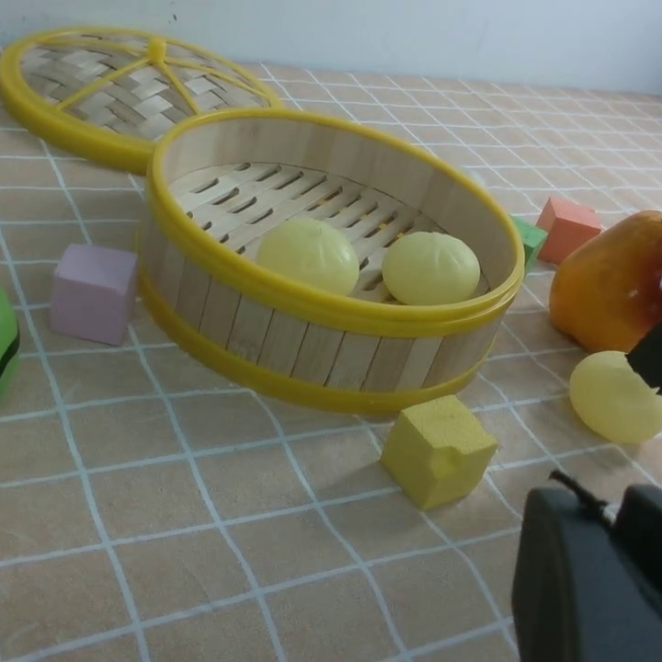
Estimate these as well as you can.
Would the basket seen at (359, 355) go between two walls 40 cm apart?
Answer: Yes.
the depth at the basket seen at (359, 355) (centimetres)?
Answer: Roughly 41 cm from the viewpoint.
